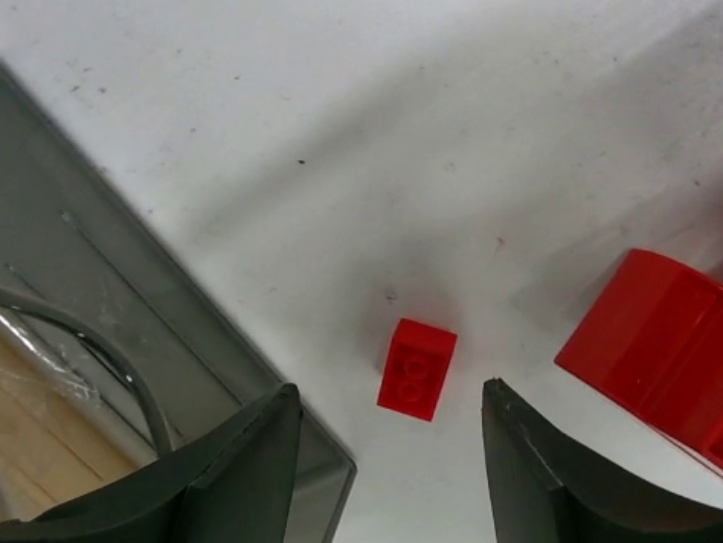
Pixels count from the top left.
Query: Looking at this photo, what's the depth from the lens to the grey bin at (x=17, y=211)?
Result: 171mm.
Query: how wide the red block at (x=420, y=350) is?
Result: 16mm.
